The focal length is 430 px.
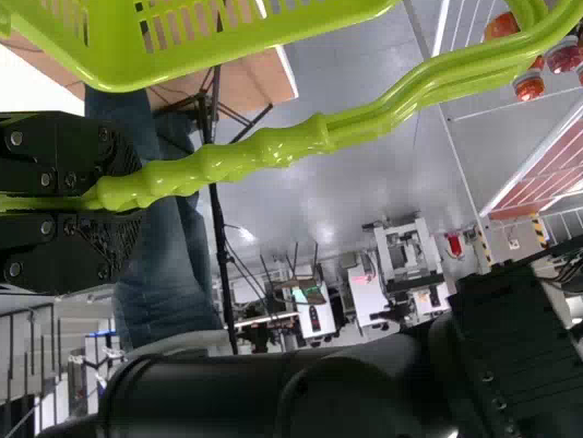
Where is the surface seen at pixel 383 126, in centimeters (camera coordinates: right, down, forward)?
(3.4, -3.5, 15.9)

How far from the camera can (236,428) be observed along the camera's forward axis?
0.227 metres

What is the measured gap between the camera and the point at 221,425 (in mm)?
231

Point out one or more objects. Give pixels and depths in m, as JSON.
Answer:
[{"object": "green basket handle", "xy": [290, 143], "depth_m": 0.156}]

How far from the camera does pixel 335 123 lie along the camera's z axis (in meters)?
0.157

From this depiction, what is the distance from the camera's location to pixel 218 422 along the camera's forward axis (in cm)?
23.2

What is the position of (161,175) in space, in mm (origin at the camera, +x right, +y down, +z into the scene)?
(-49, -16, 159)

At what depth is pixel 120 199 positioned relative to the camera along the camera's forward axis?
0.160 meters

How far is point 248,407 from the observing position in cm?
22.9

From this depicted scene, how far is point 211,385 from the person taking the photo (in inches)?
9.67

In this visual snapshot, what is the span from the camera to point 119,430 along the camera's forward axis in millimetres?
255
